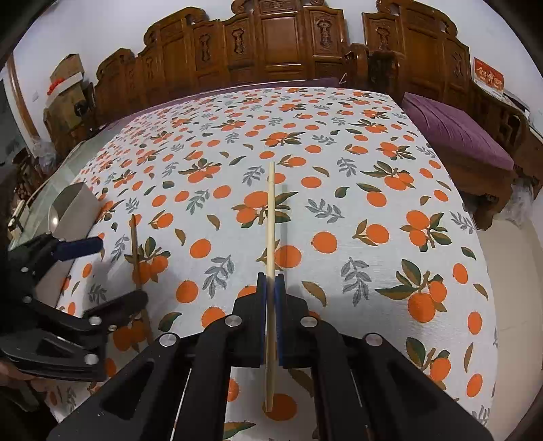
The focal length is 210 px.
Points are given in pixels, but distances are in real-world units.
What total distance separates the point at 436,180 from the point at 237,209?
24.7 centimetres

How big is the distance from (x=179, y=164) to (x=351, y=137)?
0.852 feet

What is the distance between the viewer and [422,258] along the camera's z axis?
0.475 ft

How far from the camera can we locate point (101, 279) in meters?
0.174

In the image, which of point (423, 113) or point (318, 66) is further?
point (318, 66)

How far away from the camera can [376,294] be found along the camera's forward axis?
0.136 metres

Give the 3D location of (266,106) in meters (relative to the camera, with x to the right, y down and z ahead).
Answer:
(-0.007, -0.258, 0.386)

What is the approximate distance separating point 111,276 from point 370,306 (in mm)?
248

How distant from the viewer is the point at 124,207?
0.804ft

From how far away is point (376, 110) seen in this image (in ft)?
1.105

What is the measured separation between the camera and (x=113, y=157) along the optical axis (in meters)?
0.383

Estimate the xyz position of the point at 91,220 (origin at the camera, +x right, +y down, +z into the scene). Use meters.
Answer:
(-0.271, -0.013, 0.231)

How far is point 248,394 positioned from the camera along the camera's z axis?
0.344ft

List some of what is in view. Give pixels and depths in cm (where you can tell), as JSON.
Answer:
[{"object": "purple-cushioned bench", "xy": [455, 132]}, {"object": "dark chopstick", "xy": [134, 251], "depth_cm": 19.2}, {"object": "tablecloth", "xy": [339, 163], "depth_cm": 23.3}, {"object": "pale chopstick", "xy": [270, 217], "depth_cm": 15.8}]

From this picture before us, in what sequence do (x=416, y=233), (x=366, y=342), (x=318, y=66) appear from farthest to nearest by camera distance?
(x=318, y=66)
(x=416, y=233)
(x=366, y=342)

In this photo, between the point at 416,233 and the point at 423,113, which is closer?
the point at 416,233

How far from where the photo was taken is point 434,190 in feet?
0.621

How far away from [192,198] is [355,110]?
338 millimetres
